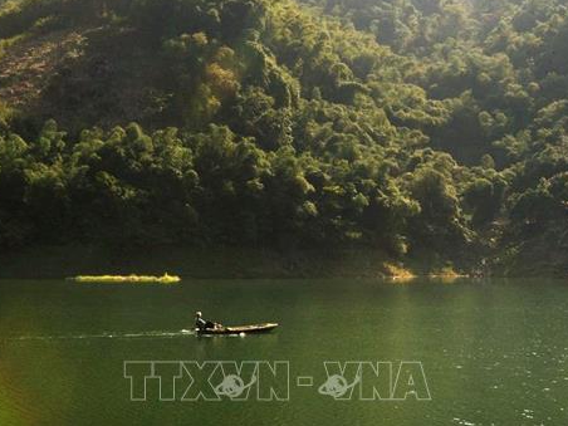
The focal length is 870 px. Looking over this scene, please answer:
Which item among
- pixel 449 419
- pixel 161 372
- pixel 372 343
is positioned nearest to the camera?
pixel 449 419

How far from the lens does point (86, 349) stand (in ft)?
133

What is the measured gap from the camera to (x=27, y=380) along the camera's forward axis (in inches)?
1334

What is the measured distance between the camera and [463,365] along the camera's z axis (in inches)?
1520

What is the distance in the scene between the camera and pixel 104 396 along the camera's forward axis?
31.4 metres

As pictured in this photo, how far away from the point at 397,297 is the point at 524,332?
20381 millimetres

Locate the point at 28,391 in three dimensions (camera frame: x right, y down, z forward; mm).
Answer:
(-9466, 6608, 32085)

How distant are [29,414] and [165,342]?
14.9 meters

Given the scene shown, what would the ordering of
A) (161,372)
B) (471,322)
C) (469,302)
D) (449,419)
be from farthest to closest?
1. (469,302)
2. (471,322)
3. (161,372)
4. (449,419)

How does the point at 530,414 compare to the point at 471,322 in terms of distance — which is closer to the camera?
the point at 530,414

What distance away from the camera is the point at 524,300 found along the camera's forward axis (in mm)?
65860

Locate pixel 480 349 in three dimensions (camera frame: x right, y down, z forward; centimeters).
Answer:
(966, 673, 4271)

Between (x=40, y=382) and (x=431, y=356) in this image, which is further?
(x=431, y=356)

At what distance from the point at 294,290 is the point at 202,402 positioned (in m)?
42.2

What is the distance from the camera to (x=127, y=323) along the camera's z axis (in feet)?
162

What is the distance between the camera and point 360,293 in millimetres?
72095

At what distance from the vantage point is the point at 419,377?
35464 mm

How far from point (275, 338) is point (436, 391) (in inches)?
523

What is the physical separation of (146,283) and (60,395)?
159 feet

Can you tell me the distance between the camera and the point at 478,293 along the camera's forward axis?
239 feet

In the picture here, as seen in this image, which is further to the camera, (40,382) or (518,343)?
(518,343)

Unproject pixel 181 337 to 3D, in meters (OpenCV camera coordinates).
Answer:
(-5.36, 6.52, 45.42)

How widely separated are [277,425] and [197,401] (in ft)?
14.1
